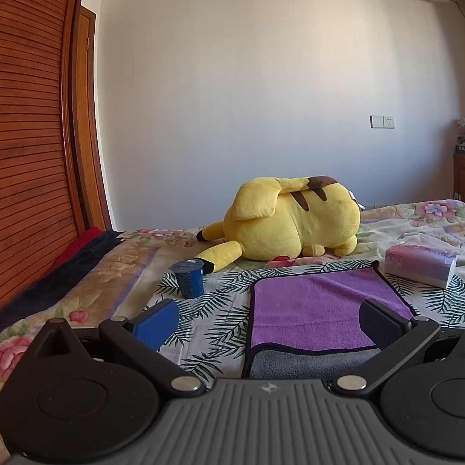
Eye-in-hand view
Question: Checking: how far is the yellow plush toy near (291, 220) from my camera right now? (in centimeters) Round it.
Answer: 74 cm

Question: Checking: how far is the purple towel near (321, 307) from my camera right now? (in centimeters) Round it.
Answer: 48 cm

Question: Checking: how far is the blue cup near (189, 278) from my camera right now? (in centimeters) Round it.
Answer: 53 cm

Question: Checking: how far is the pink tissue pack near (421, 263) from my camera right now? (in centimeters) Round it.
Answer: 51 cm

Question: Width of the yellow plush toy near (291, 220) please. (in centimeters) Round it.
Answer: 20 cm

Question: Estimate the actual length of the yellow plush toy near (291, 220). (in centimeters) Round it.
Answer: 38 cm

